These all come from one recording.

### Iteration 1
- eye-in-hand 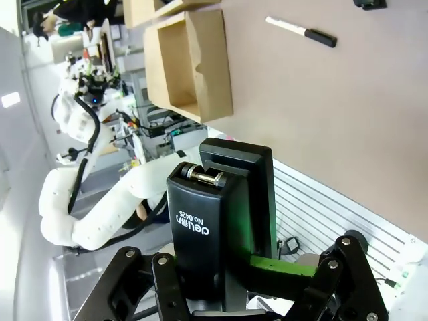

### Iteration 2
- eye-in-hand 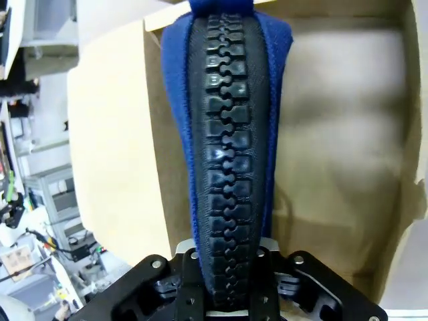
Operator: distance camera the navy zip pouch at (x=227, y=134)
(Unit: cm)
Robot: 7
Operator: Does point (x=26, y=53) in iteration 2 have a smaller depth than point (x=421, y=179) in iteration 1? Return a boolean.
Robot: False
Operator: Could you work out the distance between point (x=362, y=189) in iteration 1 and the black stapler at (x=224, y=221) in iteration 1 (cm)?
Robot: 31
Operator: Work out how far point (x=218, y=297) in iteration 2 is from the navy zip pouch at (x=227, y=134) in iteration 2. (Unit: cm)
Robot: 6
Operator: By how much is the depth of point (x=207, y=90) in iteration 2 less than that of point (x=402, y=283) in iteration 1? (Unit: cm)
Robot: 27
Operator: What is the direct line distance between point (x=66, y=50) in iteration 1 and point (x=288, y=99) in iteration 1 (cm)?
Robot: 571
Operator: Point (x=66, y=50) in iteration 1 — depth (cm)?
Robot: 429
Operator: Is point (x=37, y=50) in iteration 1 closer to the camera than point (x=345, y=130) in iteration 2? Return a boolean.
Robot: False
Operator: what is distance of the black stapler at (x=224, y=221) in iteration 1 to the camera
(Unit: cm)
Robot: 9
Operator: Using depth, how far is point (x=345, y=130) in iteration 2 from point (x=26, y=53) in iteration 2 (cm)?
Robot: 148
